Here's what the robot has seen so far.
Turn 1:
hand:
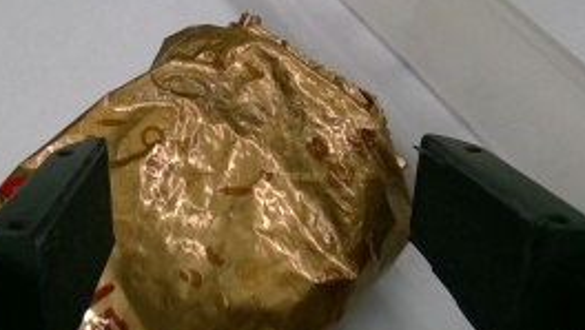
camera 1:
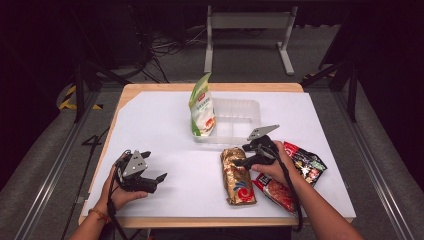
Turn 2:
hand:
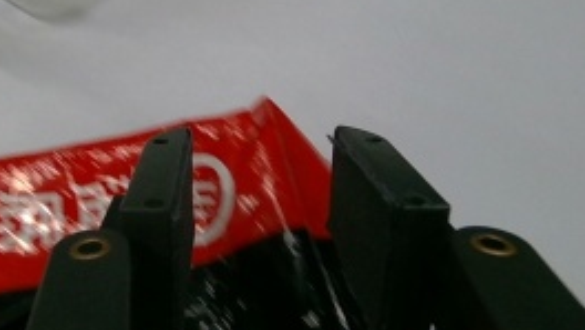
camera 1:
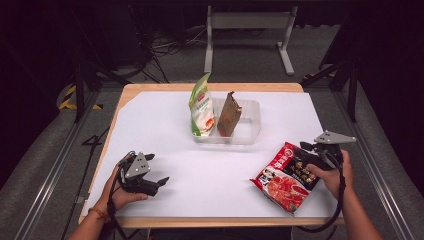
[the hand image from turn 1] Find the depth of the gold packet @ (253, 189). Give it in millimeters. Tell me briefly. I'd estimate 110 mm.
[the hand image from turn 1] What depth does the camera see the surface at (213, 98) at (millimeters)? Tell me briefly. It's 114 mm away.
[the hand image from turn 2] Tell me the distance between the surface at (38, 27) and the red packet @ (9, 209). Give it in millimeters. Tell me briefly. Straight line: 114 mm.
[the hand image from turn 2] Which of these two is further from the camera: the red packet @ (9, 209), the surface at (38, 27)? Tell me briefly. The surface at (38, 27) is farther.
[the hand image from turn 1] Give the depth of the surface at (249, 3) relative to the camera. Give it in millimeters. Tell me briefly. 169 mm or so.
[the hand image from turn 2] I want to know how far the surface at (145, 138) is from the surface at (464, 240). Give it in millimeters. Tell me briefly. About 104 mm, straight-line.
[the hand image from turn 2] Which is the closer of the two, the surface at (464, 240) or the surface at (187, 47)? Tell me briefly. Closer: the surface at (464, 240)
